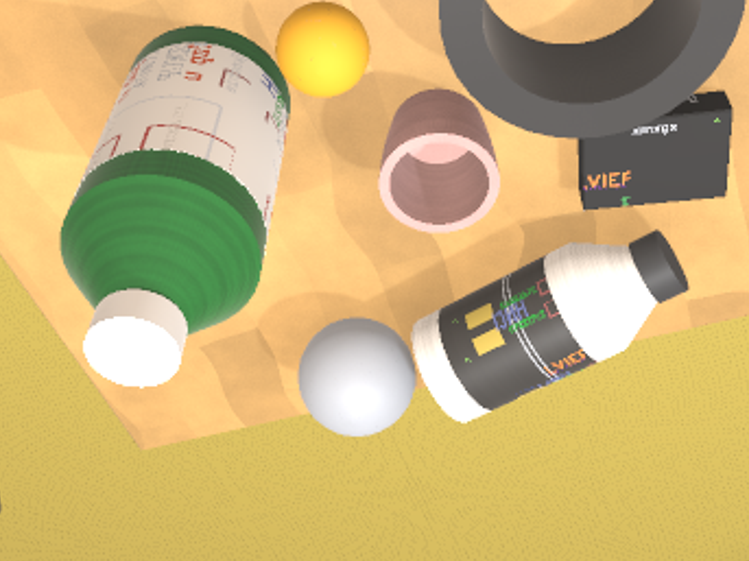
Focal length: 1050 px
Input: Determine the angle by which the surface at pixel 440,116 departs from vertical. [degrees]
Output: 5
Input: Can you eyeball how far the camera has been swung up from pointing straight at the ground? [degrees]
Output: 40
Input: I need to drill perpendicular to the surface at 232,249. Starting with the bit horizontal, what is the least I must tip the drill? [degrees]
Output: 35
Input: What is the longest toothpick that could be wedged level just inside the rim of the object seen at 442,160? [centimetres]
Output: 4
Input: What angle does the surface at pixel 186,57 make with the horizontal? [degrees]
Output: 90
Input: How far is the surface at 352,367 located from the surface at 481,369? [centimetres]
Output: 6
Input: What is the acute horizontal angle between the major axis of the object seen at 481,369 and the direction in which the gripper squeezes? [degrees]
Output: 35
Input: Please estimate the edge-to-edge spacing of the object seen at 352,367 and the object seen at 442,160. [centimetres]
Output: 8
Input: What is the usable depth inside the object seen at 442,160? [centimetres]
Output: 4
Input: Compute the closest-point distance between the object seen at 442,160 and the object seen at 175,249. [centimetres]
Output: 4
